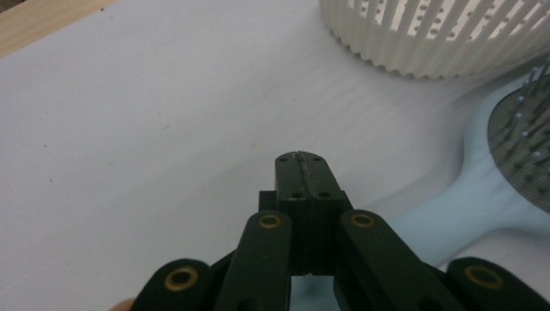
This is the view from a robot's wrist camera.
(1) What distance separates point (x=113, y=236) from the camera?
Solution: I'd estimate 145 millimetres.
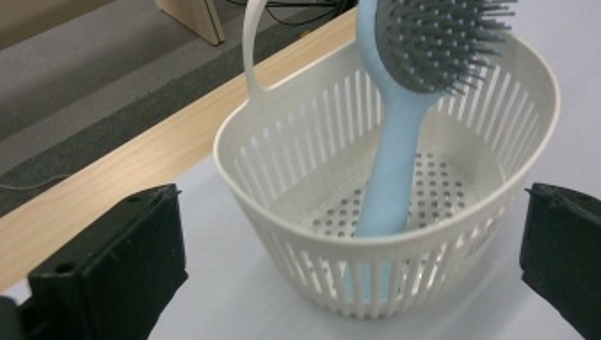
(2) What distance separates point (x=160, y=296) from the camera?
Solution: I'd estimate 87 millimetres.
